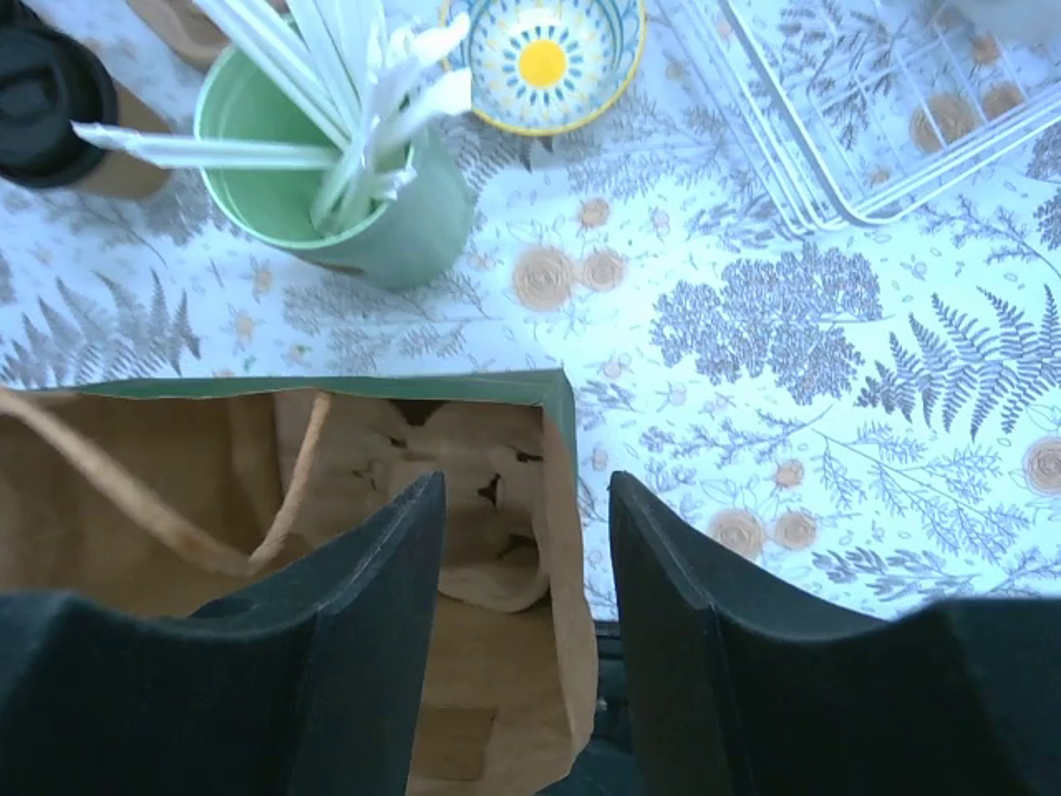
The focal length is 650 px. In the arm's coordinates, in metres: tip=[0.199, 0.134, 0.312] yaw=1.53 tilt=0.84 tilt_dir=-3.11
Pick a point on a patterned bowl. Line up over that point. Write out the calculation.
Patterned bowl: at (554, 62)
Spot straight below the gripper: (564, 418)
Error right in the image ≈ -0.007 m
Error up in the image ≈ 0.236 m
Image right, in the arm's axes = (cos(yaw), sin(yaw)) = (cos(1.53), sin(1.53)) = (0.041, 0.999)
Image up, in the arm's axes = (-sin(yaw), cos(yaw)) = (-0.999, 0.041)
Move = error right * image right + error up * image up = -0.007 * (0.041, 0.999) + 0.236 * (-0.999, 0.041) = (-0.236, 0.003) m
Target = tip + move = (0.199, 0.134) + (-0.236, 0.003) = (-0.037, 0.137) m
Distance to move = sqrt((-0.236)^2 + 0.003^2) = 0.236 m
Lined up before moving (within 0.02 m)? 0.236 >= 0.02, so no
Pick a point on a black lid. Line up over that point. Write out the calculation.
Black lid: at (57, 83)
Spot straight below the gripper: (564, 418)
Error right in the image ≈ -0.272 m
Error up in the image ≈ 0.186 m
Image right, in the arm's axes = (cos(yaw), sin(yaw)) = (cos(1.53), sin(1.53)) = (0.041, 0.999)
Image up, in the arm's axes = (-sin(yaw), cos(yaw)) = (-0.999, 0.041)
Move = error right * image right + error up * image up = -0.272 * (0.041, 0.999) + 0.186 * (-0.999, 0.041) = (-0.197, -0.264) m
Target = tip + move = (0.199, 0.134) + (-0.197, -0.264) = (0.002, -0.130) m
Distance to move = sqrt((-0.197)^2 + (-0.264)^2) = 0.329 m
Lined up before moving (within 0.02 m)? 0.329 >= 0.02, so no
